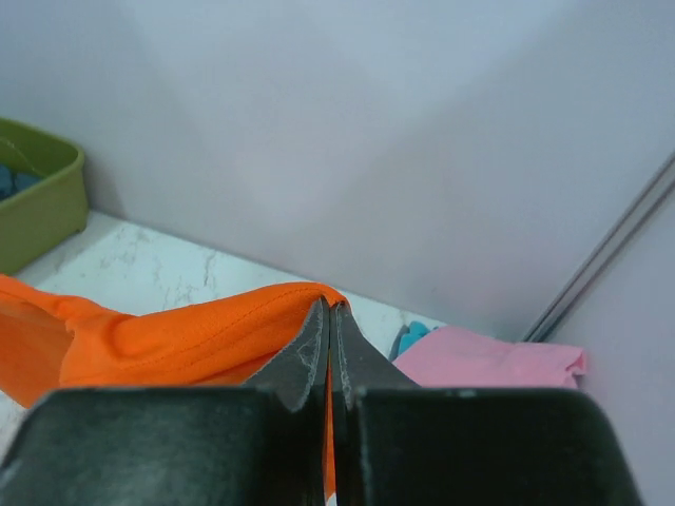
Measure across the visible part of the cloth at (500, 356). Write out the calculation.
True size ~ 28.4 cm
Edges: (399, 356), (584, 357)
Size in the image = sqrt((584 - 399)**2 + (357 - 356)**2) = 185 px
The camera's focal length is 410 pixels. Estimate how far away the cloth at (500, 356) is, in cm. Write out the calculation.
Depth = focal length * true size / size in the image = 410 * 28.4 / 185 = 62.9 cm
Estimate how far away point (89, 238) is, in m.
0.858
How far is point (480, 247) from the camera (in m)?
0.725
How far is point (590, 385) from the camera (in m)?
0.601
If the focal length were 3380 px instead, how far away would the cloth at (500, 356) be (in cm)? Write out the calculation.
Depth = focal length * true size / size in the image = 3380 * 28.4 / 185 = 518.9 cm
